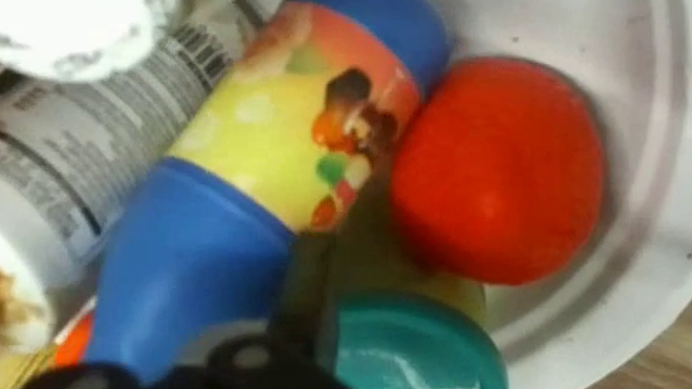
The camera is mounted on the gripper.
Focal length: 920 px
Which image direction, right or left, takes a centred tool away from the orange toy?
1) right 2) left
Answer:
2)
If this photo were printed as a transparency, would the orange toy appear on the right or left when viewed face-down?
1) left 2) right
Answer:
1)
